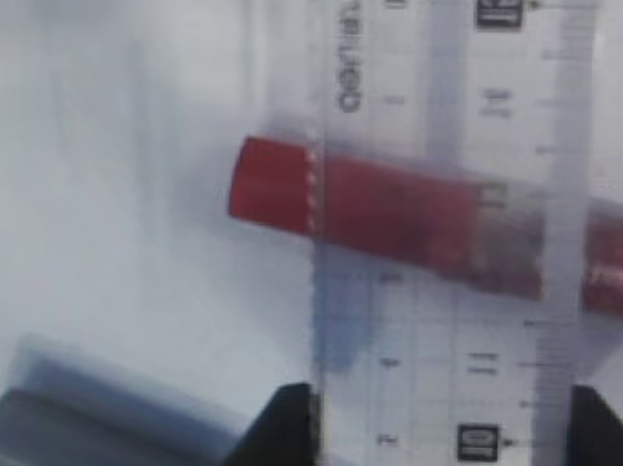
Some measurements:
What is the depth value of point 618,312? 119 mm
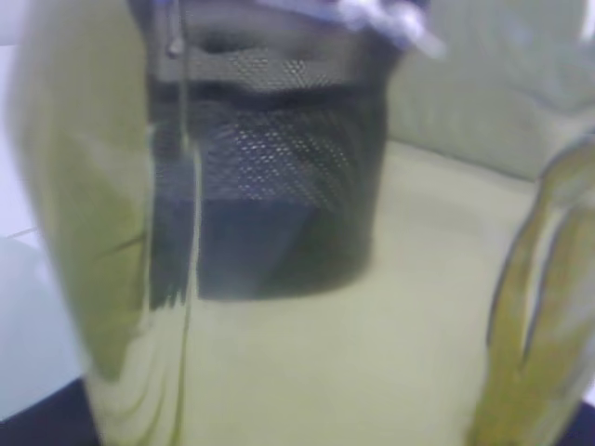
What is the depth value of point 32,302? 207 mm
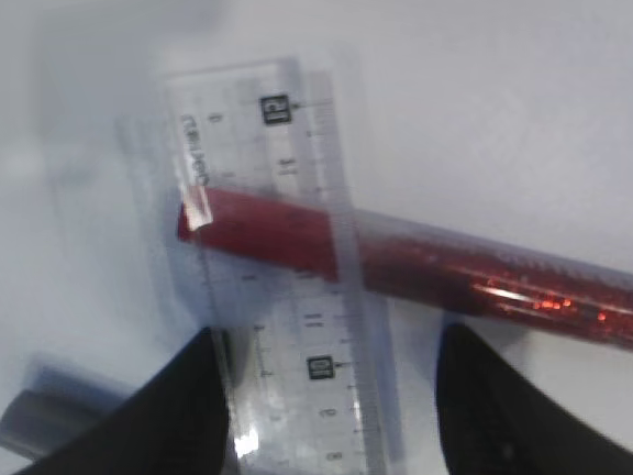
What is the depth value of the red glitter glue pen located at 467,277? 105 mm
